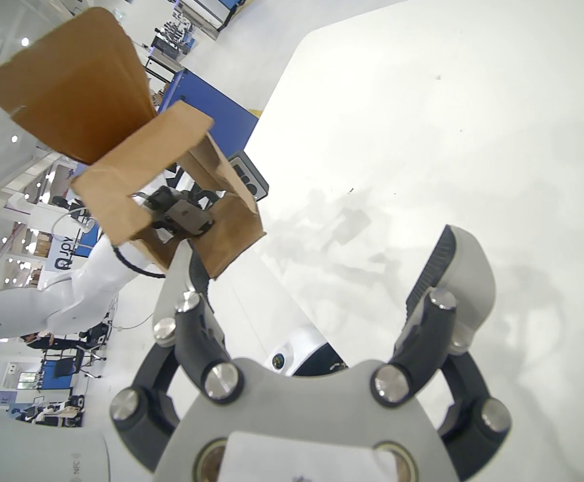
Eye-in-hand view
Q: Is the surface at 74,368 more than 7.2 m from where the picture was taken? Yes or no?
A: no
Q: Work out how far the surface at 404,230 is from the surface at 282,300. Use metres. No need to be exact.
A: 1.13 m
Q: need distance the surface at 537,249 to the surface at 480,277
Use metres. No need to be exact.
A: 0.21 m
